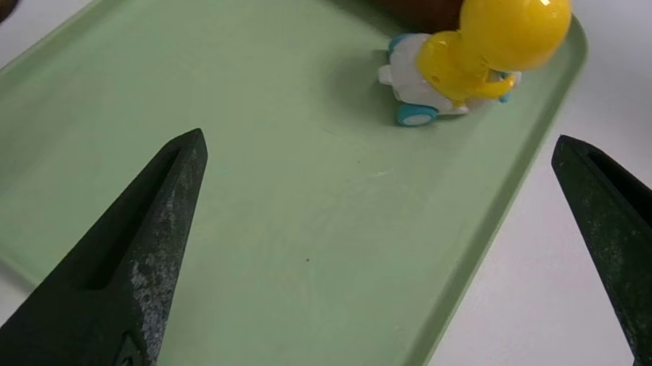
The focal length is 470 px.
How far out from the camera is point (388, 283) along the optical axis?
0.910ft

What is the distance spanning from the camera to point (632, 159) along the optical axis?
363 millimetres

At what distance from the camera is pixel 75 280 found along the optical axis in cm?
7.7

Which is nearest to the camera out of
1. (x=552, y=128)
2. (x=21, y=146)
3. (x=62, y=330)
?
(x=62, y=330)

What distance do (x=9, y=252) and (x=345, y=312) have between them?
17.0 centimetres

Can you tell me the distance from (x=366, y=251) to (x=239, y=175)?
8.6 cm

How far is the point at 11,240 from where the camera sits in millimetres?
229

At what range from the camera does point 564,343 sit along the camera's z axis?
0.995 ft

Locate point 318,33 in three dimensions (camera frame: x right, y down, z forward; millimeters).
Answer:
(-5, -99, 306)

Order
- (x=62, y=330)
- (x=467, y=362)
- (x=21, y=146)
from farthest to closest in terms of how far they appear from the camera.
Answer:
(x=467, y=362) > (x=21, y=146) > (x=62, y=330)

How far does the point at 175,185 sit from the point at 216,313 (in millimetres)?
163

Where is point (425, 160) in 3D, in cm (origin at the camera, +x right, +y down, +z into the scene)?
(6.5, -1.5, 30.5)

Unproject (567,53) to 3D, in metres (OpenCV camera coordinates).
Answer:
(0.200, -0.107, 0.372)

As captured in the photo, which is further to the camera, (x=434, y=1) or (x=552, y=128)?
(x=552, y=128)

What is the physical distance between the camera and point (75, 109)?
25.2 centimetres

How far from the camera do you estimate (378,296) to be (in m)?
0.27

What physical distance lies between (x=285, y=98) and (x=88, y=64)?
0.11 meters

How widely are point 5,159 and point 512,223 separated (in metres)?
0.30

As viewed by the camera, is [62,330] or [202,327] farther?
[202,327]

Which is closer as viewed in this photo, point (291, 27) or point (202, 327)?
point (202, 327)

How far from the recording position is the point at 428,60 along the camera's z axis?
0.884 ft

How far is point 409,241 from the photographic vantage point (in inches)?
11.31

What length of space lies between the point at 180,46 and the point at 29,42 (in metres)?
0.08
